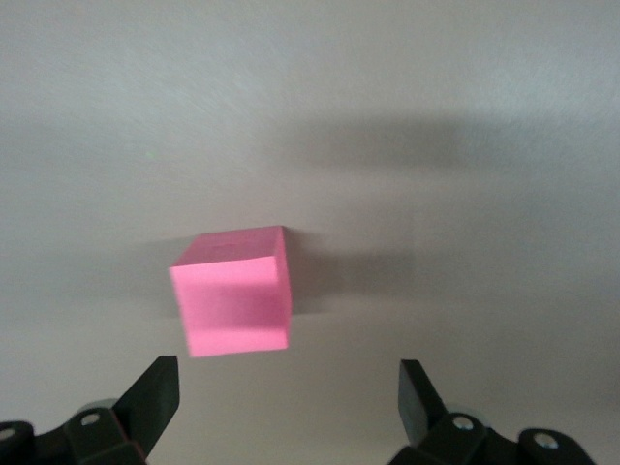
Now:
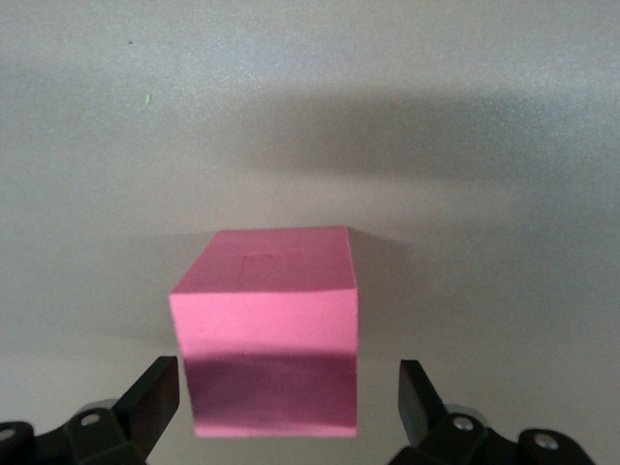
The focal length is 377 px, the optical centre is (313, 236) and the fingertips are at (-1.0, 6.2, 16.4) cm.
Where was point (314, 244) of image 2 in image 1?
[258, 237]
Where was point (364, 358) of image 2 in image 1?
[304, 313]
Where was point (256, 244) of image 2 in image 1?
[222, 239]
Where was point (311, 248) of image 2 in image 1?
[256, 239]
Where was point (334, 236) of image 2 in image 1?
[272, 232]
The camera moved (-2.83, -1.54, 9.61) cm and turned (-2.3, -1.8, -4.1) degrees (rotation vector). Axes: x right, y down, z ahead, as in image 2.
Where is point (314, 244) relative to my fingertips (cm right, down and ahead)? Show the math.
In image 1: (258, 237)
Lens distortion: small
Corrected for the turn = (258, 237) rotated by (2.3, 1.8, 4.1) degrees = (271, 218)
Parallax in x = 271 − 314 = -43 px
Pixels from centre = 271 − 313 = -42 px
Depth = (focal length × move right − pixels from centre × move ahead) / parallax = (377 × (-2.83) − (-42) × 9.61) / (-43) = (-1066.91 − (-403.62)) / (-43) = -663.29 / (-43) = 15.4 cm
Right of the camera = (x − centre x) × depth / focal length = (314 − 313) × 15.4 / 377 = 0.0 cm
Down from the camera = (y − centre y) × depth / focal length = (244 − 236) × 15.4 / 377 = 0.3 cm
From the fingertips = (right, down, depth) − fingertips = (0.0, 0.3, 15.4) − (-1.0, 6.2, 16.4) = (1.0, -5.9, -1.0) cm
If I closed now, would that point be between the fingertips? no
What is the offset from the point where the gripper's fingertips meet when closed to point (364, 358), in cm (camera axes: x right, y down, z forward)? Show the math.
In image 1: (304, 313)
Lens distortion: small
Corrected for the turn = (304, 313) rotated by (2.3, 1.8, 4.1) degrees = (311, 297)
Parallax in y = 297 − 358 = -61 px
Pixels from centre = 297 − 236 = 61 px
Depth = (focal length × move down − pixels from centre × move ahead) / parallax = (377 × (-1.54) − 61 × 9.61) / (-61) = (-580.58 − 586.21) / (-61) = -1166.79 / (-61) = 19.1 cm
Right of the camera = (x − centre x) × depth / focal length = (364 − 313) × 19.1 / 377 = 2.6 cm
Down from the camera = (y − centre y) × depth / focal length = (358 − 236) × 19.1 / 377 = 6.2 cm
From the fingertips = (right, down, depth) − fingertips = (2.6, 6.2, 19.1) − (-1.0, 6.2, 16.4) = (3.6, 0.0, 2.7) cm
If I closed now, would that point be between the fingertips? no
